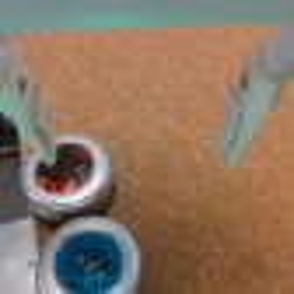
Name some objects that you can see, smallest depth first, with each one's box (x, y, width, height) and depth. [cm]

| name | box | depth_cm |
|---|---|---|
| silver jar with blue | [35, 217, 109, 77] | 23.3 |
| black plastic part | [0, 112, 21, 42] | 157.2 |

